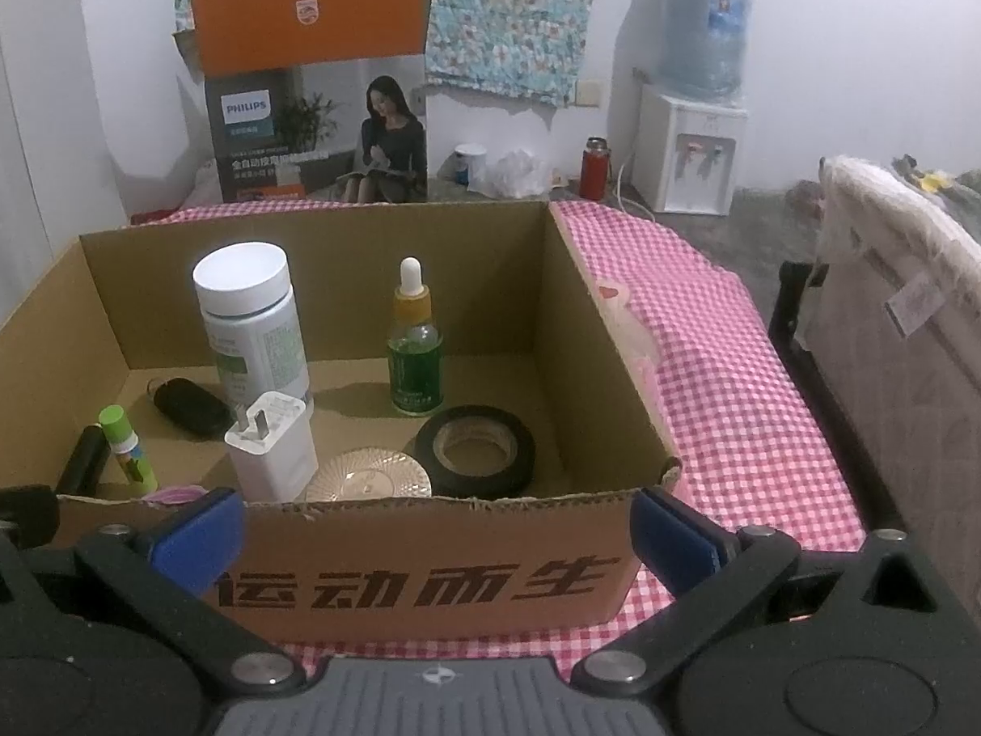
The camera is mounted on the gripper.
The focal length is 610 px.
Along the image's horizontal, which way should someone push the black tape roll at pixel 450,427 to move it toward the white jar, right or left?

Left

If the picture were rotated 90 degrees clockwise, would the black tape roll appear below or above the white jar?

Below

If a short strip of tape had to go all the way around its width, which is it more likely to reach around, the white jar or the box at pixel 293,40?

The white jar

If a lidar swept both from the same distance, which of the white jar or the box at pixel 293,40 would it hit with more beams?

The box

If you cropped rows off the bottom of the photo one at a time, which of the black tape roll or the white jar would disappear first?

The black tape roll

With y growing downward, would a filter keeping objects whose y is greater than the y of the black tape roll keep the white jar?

No

